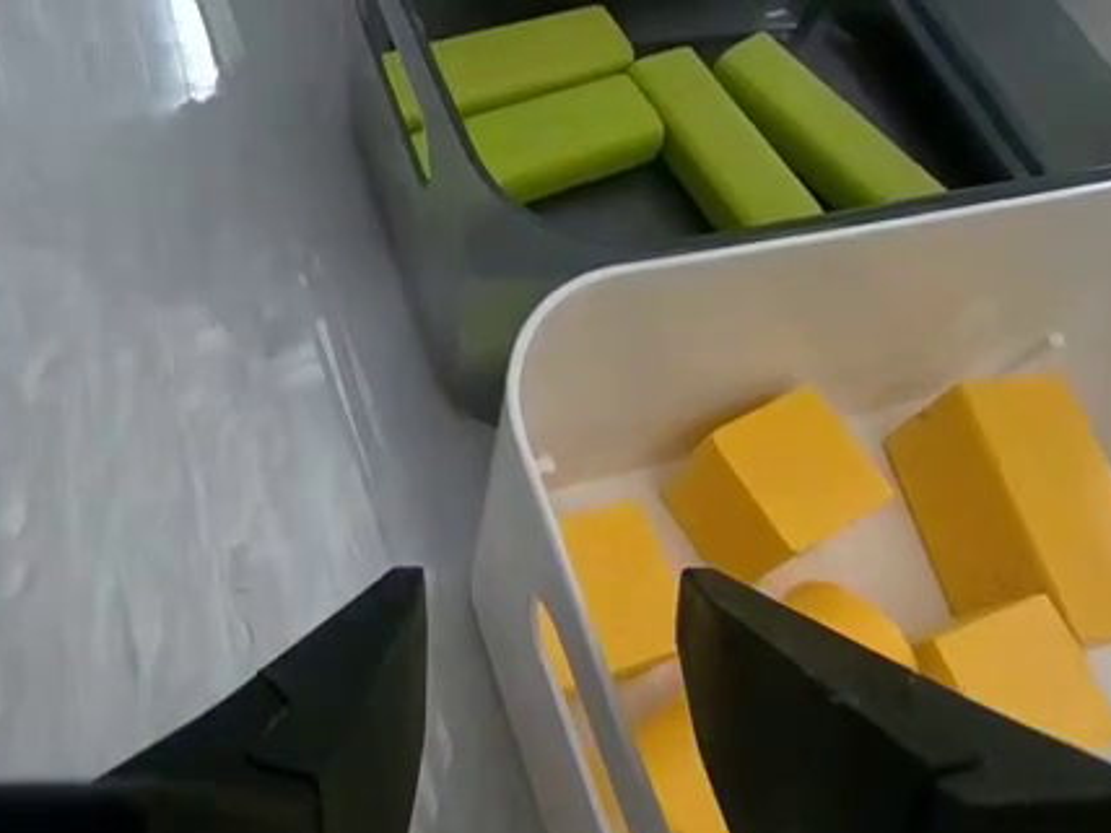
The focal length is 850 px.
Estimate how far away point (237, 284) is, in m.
0.22
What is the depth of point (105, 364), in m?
0.20
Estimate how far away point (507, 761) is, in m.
0.18
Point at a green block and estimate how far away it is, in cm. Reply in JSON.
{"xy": [743, 185], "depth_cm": 23.2}
